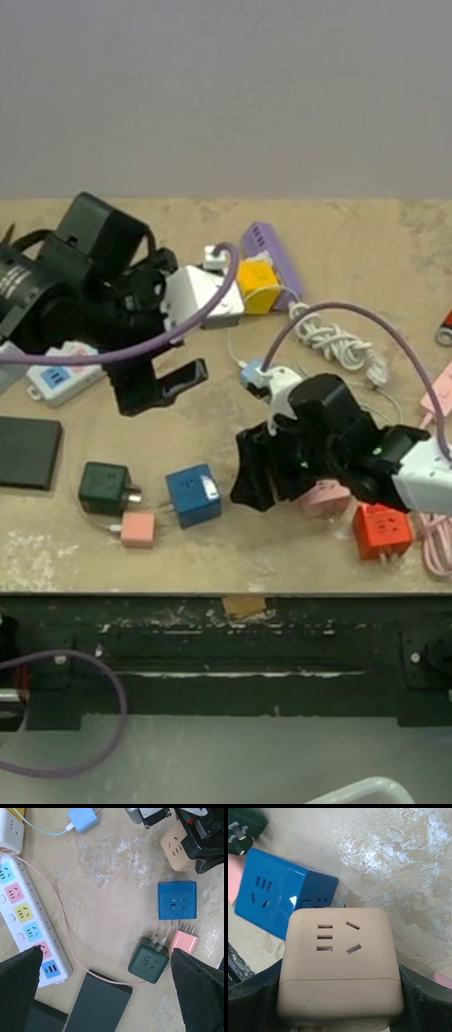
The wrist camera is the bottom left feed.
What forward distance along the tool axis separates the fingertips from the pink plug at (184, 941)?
About 5.2 inches

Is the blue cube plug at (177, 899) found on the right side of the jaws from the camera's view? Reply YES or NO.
YES

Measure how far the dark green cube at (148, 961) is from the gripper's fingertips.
About 8.9 inches

